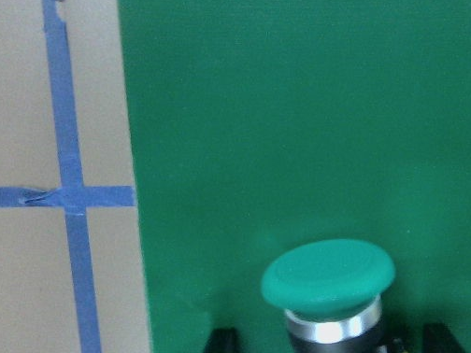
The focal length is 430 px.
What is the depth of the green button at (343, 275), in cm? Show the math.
Real size ≈ 4.1 cm
Edges: (262, 292), (393, 265)
Size in pixels = √((393 − 262)² + (292 − 265)²) = 134 px
Distance from the camera = focal length × real size ÷ size in pixels = 430 × 4.1 ÷ 134 = 13.2 cm
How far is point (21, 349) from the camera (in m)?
0.217
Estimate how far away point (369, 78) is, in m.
0.134
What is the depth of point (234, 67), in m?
0.131
